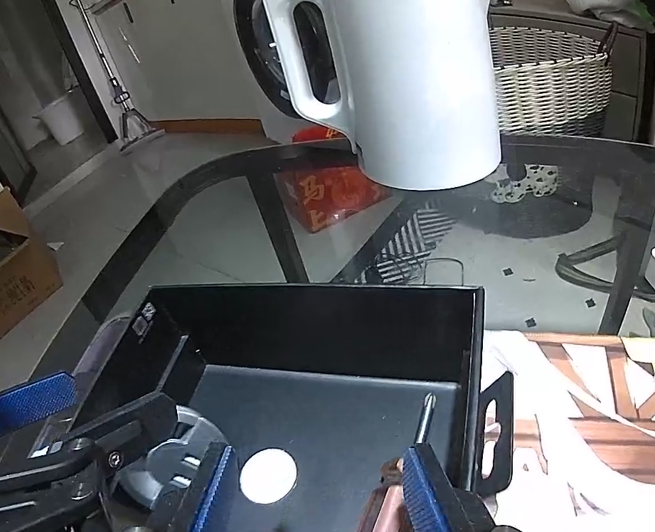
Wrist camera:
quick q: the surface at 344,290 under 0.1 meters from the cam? No.
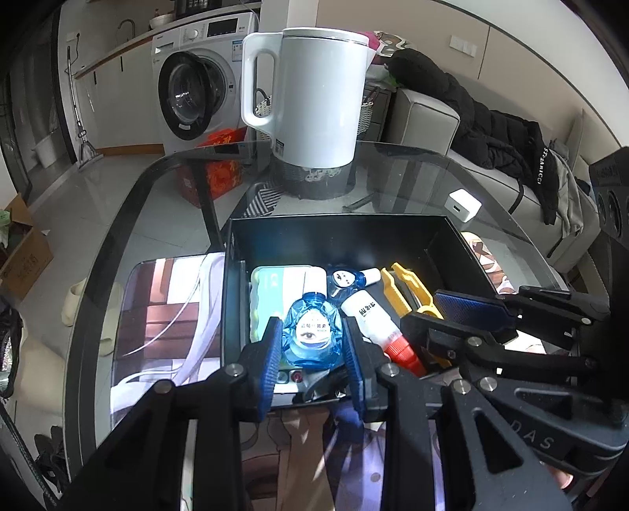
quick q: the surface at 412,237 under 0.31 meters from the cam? Yes.
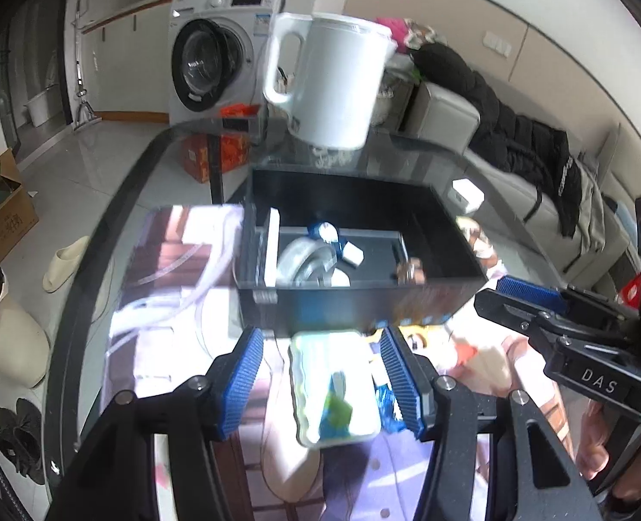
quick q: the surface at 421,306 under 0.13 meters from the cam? No.
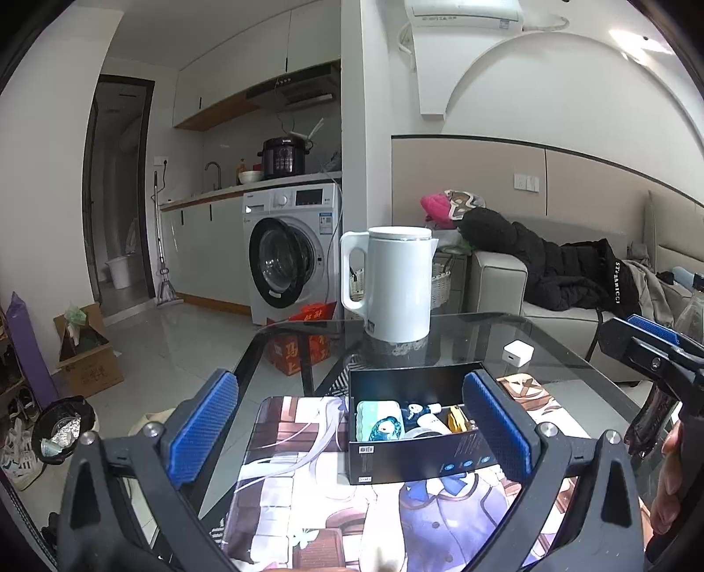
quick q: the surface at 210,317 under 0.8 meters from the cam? No.
